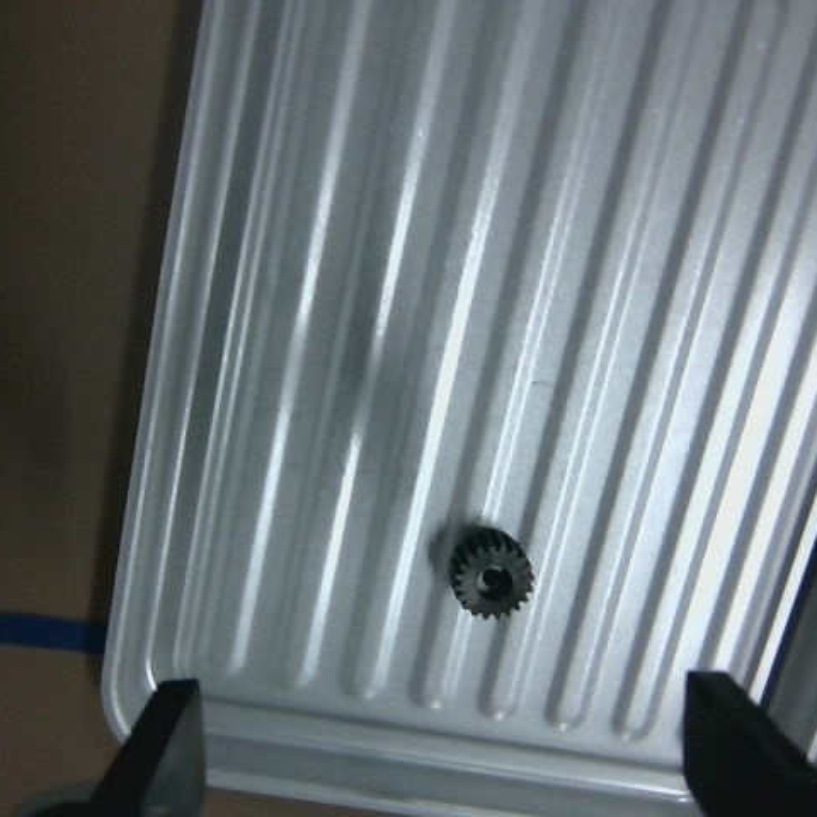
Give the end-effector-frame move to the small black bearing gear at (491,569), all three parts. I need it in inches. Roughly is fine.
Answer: right 1 inch; up 0 inches; forward 2 inches
